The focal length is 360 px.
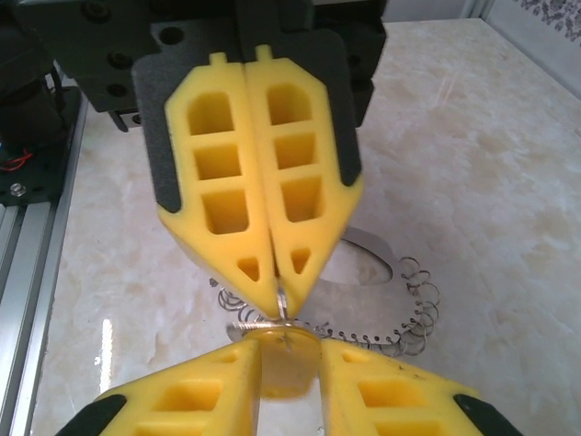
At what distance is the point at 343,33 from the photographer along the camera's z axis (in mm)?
123

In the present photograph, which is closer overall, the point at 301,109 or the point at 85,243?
the point at 301,109

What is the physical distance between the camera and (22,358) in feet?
0.896

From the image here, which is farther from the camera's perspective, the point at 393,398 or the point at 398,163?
the point at 398,163

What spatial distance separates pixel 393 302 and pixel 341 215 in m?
0.254

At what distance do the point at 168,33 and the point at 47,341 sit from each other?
11.32 inches

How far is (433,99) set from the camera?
0.523 metres

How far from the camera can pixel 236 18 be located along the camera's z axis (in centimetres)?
9.1

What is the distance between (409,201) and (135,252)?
28.6 centimetres

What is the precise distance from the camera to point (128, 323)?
0.966 ft

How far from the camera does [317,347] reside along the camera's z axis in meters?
0.093

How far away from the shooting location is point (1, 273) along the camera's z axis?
31.6cm

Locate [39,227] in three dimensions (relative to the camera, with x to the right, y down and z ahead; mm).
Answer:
(-244, 9, 348)

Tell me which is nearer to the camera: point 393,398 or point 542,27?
point 393,398

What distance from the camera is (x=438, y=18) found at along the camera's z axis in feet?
2.461

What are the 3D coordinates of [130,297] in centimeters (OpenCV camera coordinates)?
(-13.8, 6.8, 30.8)

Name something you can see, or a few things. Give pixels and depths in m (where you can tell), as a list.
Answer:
- orange-yellow key [290, 363]: 0.097 m
- keyring [417, 314]

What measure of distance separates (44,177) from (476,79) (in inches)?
24.00
